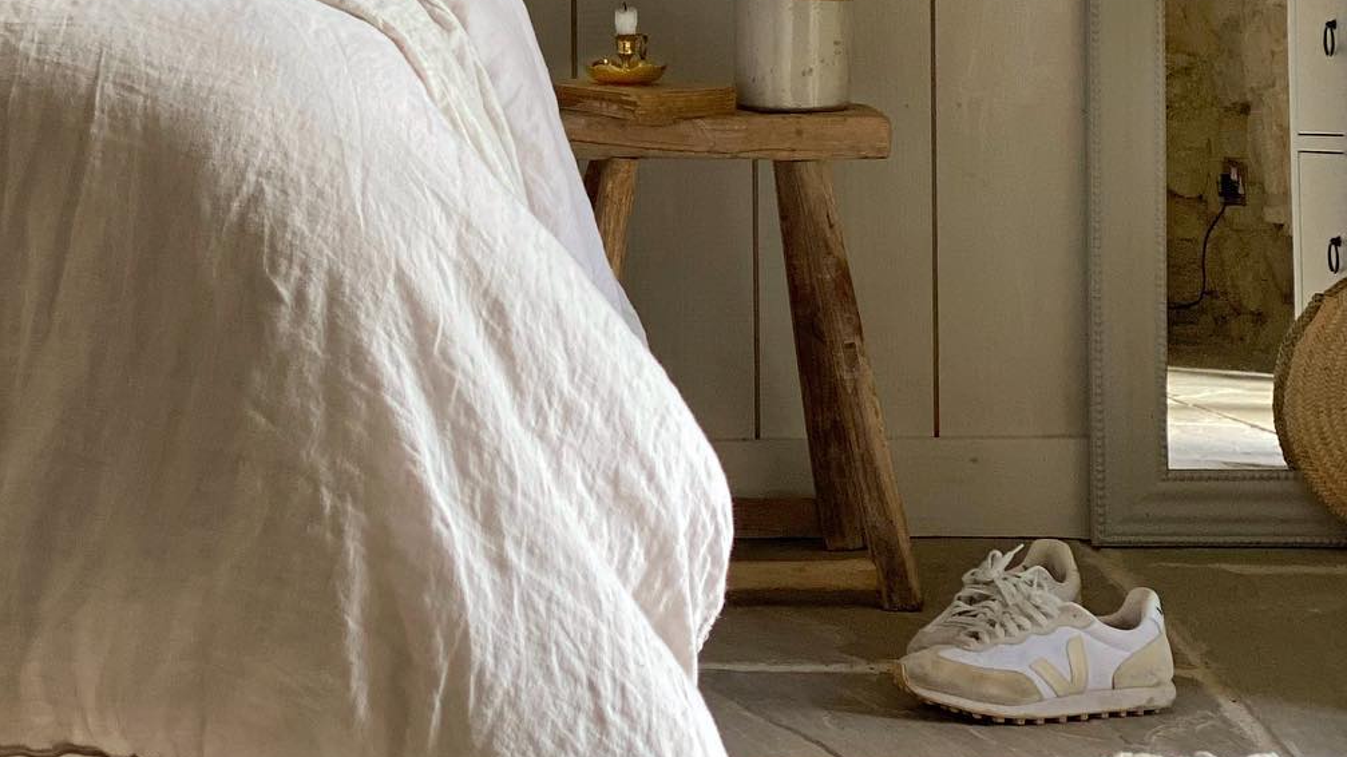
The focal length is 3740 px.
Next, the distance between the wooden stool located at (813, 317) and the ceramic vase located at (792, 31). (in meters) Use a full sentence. The straight-line distance between the wooden stool located at (813, 317) and the ceramic vase located at (792, 31) is 0.30 meters.
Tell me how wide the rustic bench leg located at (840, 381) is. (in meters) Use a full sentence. The real-world width of the rustic bench leg located at (840, 381) is close to 0.07 meters.
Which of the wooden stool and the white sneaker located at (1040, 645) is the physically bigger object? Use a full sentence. Of the wooden stool and the white sneaker located at (1040, 645), the object with the longer maximum extent is the wooden stool.
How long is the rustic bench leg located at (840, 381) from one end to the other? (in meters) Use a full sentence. The longest measurement of the rustic bench leg located at (840, 381) is around 0.48 meters.
